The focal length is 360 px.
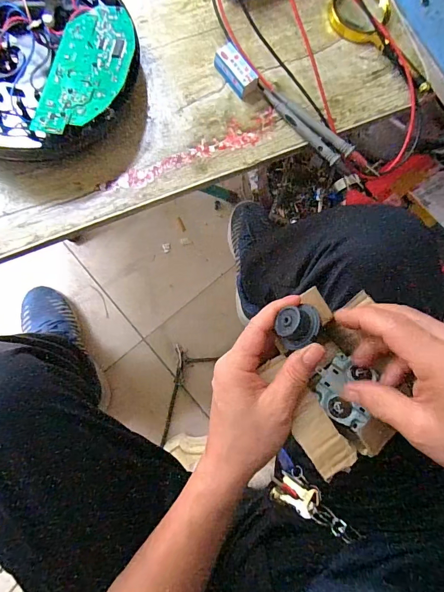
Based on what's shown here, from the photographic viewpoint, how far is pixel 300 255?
2.470 ft

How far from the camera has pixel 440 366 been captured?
221 mm

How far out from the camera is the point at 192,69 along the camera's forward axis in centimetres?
39.4

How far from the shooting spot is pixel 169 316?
2.699 ft

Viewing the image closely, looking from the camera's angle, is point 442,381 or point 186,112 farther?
point 186,112

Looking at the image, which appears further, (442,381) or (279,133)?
(279,133)

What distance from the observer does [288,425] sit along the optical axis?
0.290 meters

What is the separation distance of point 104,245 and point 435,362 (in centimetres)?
74.7

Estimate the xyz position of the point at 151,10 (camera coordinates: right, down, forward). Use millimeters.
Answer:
(-78, -316, 399)

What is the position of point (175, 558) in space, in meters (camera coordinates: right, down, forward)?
(-0.036, 0.204, 0.280)

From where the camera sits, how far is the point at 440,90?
1.451ft

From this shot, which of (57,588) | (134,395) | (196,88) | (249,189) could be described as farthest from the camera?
(249,189)

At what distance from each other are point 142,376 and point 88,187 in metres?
0.513

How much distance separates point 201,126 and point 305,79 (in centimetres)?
13.3

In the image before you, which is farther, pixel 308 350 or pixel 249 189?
pixel 249 189

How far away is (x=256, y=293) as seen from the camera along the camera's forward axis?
76.2 centimetres

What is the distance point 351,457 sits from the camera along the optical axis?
0.292 m

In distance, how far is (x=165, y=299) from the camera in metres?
0.829

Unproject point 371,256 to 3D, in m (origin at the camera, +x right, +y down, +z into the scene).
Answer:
(0.282, -0.074, 0.682)

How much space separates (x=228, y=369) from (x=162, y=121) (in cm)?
26.9

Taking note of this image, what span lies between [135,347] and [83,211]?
1.605ft

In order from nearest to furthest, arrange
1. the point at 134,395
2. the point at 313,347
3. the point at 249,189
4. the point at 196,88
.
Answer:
the point at 313,347
the point at 196,88
the point at 134,395
the point at 249,189

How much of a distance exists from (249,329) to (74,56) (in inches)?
11.96
